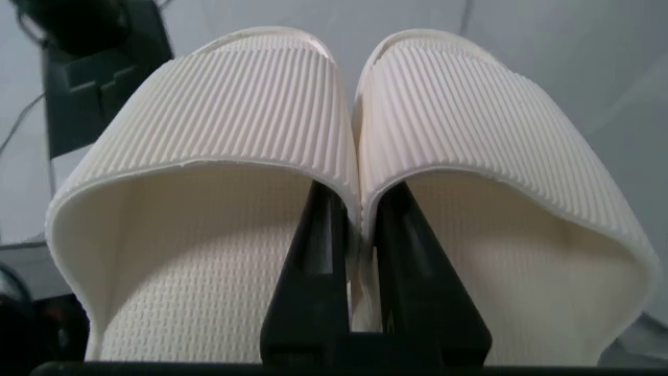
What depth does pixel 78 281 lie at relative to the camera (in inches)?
4.58

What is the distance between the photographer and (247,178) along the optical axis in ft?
0.465

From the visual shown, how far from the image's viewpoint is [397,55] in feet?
0.486

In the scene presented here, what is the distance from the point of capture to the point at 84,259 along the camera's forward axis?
4.53 inches

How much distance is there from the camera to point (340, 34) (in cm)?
84.5

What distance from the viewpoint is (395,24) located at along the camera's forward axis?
822 mm

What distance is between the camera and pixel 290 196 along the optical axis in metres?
0.141

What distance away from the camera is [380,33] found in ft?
2.717
